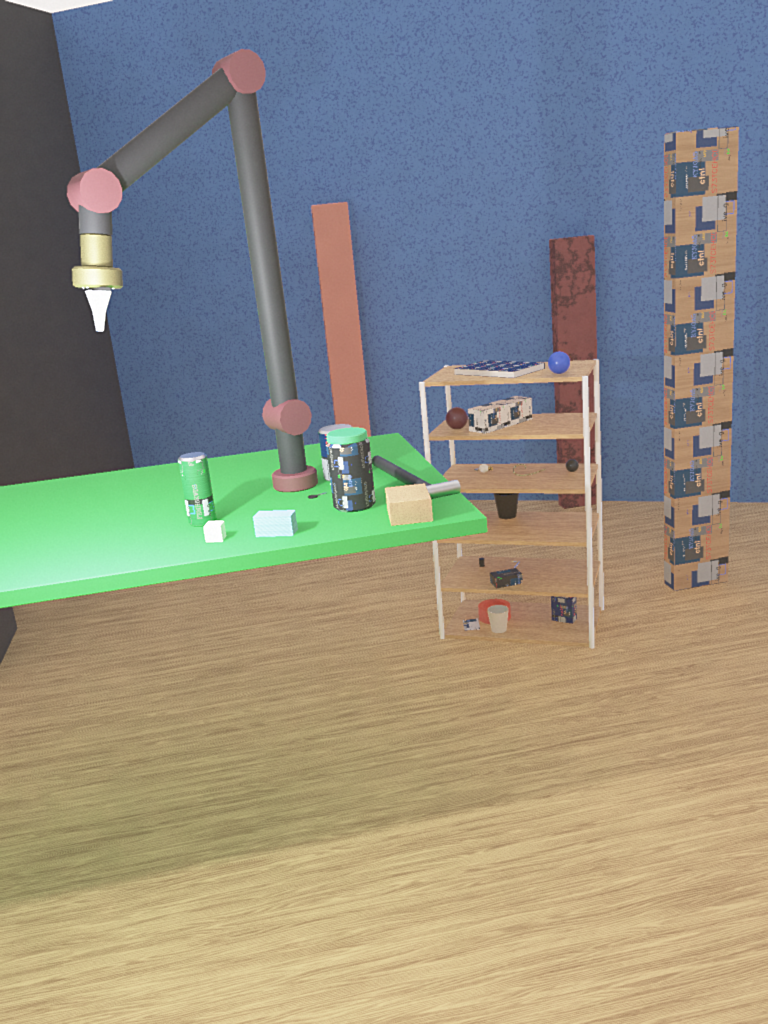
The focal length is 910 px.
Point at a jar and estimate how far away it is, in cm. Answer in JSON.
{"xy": [350, 469], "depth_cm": 167.5}
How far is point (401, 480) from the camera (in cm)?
185.0
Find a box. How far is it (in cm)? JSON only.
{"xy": [409, 504], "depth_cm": 159.8}
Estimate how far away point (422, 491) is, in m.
1.642
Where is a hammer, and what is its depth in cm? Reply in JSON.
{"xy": [411, 479], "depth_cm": 180.3}
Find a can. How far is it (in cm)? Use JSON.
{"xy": [197, 488], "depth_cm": 168.1}
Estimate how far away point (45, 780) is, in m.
2.493
